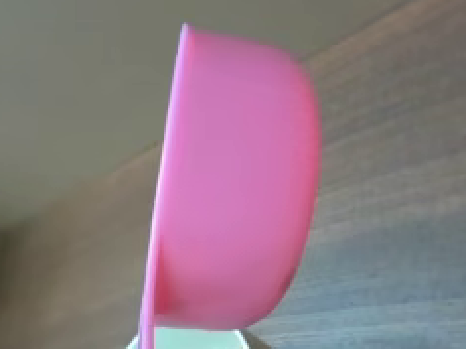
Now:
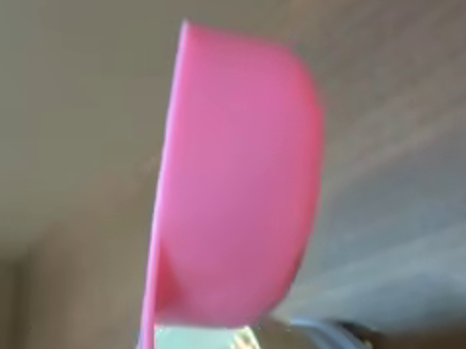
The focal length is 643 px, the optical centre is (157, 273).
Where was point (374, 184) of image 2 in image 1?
[390, 239]
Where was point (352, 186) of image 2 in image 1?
[368, 236]
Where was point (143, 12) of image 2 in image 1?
[199, 19]
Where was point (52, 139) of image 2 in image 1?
[75, 119]
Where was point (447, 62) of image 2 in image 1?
out of view
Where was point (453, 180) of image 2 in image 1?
out of view
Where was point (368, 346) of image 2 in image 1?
out of view
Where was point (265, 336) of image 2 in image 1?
out of view
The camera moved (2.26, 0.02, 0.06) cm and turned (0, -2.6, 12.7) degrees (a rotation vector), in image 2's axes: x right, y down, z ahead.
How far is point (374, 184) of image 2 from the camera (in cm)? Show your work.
Match in image 1: (390, 239)
Lens distortion: small
Without the rotation = (390, 239) rotated by (0, 2.6, -12.7) degrees = (410, 184)
Disparity in x = 410 − 374 = 36 px
Pixels from centre = 410 − 157 = 253 px
Depth = (focal length × move right − pixels from centre × move ahead) / disparity = (643 × 2.26 − 253 × 0.06) / 36 = (1453.18 − 15.18) / 36 = 1438 / 36 = 39.9 cm
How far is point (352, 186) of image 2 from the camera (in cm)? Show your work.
Match in image 1: (368, 236)
Lens distortion: small
Without the rotation = (368, 236) rotated by (0, 2.6, -12.7) degrees = (387, 186)
Disparity in x = 387 − 352 = 35 px
Pixels from centre = 387 − 157 = 230 px
Depth = (focal length × move right − pixels from centre × move ahead) / disparity = (643 × 2.26 − 230 × 0.06) / 35 = (1453.18 − 13.8) / 35 = 1439.38 / 35 = 41.1 cm
